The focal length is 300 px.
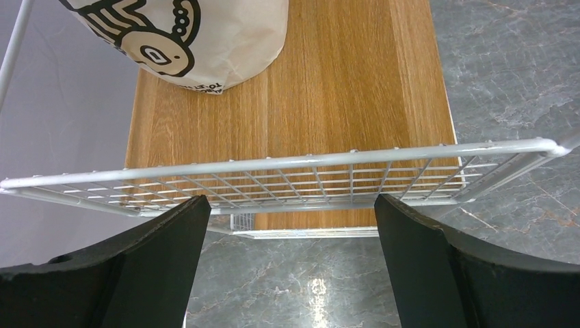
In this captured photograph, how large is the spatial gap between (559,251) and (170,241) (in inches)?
16.77

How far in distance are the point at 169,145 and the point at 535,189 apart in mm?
417

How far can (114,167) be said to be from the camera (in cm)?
36.7

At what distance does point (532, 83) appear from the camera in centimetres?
39.8

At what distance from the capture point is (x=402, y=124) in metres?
0.156

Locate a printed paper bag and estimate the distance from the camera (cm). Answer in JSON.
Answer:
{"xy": [184, 34], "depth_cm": 13.3}

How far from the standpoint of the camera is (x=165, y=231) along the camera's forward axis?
0.100m

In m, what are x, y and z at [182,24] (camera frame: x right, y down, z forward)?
(-0.049, -0.061, 0.128)

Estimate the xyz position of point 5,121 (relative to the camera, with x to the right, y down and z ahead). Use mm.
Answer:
(-252, -37, 256)

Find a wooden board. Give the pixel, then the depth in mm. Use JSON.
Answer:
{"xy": [341, 83], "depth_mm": 170}

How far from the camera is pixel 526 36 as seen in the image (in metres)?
0.419

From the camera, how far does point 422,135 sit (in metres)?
0.153

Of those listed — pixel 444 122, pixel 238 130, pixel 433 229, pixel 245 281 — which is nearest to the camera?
pixel 433 229

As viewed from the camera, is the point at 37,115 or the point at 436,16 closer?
the point at 37,115

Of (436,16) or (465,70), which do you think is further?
(436,16)

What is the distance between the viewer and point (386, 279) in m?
0.361

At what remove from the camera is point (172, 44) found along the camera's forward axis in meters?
0.138

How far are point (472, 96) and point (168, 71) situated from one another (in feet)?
1.332

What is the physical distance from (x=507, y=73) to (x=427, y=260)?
1.429ft
